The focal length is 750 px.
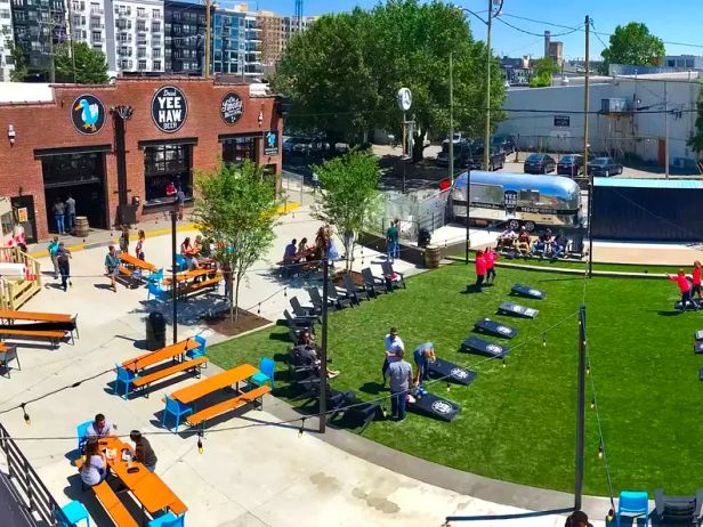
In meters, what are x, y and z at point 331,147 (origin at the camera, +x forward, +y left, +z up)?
(62.38, 1.67, 9.67)

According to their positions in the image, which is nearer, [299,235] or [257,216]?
[257,216]

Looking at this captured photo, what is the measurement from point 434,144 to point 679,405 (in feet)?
196

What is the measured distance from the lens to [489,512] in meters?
13.4

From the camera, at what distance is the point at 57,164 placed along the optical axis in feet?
111

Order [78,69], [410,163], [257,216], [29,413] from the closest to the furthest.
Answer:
1. [29,413]
2. [257,216]
3. [410,163]
4. [78,69]

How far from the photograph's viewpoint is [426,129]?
54108 mm

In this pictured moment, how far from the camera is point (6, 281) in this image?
76.2 feet

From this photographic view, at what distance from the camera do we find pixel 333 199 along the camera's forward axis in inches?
1090

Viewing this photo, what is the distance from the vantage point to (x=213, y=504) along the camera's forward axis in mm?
13633

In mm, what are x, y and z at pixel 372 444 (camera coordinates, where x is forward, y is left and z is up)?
(15858, -448, -3837)

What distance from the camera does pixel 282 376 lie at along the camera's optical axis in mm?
19459

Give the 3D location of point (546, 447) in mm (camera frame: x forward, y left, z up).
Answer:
(15542, -4049, -3835)

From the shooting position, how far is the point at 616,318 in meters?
24.0

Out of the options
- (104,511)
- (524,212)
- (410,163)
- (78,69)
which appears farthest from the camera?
(78,69)

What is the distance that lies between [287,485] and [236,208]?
33.0 feet

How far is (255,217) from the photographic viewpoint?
74.0 feet

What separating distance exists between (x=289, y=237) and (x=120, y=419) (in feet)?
62.1

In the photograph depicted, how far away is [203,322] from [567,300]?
1245 centimetres

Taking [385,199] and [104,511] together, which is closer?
[104,511]

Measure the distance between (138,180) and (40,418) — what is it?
68.0 feet

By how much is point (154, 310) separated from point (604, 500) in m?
15.6
